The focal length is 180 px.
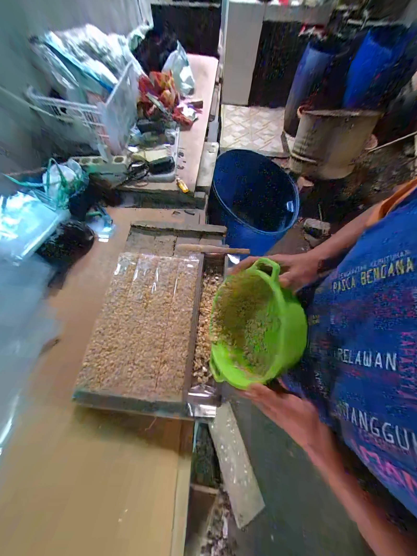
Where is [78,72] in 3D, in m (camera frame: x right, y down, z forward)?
(-0.486, -0.769, 0.686)

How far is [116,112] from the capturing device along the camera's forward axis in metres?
0.786

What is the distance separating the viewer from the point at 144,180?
767 mm

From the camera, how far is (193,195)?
76.7 centimetres

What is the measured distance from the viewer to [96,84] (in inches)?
27.95

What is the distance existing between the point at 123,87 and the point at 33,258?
30.13 inches

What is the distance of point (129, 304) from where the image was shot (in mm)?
503

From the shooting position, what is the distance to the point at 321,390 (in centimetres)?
27.3

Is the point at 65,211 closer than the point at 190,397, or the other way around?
the point at 190,397

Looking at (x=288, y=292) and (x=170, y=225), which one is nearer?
(x=288, y=292)

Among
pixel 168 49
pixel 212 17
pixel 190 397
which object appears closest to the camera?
pixel 190 397

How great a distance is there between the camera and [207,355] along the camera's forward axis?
47.9cm

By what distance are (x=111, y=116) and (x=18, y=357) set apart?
37.52 inches

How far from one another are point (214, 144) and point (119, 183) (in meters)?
0.518

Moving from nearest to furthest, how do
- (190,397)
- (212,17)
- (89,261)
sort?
(190,397), (89,261), (212,17)

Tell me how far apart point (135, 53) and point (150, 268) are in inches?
55.19

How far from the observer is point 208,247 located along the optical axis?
0.571 metres

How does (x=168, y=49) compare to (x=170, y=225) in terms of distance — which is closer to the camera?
(x=170, y=225)

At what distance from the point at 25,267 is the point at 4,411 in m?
0.382

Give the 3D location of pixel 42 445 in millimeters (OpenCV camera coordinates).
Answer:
(-377, 381, 416)

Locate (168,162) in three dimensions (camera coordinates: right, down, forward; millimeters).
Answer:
(-167, -485, 774)

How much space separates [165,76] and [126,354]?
117.0 centimetres

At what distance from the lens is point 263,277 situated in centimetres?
31.7
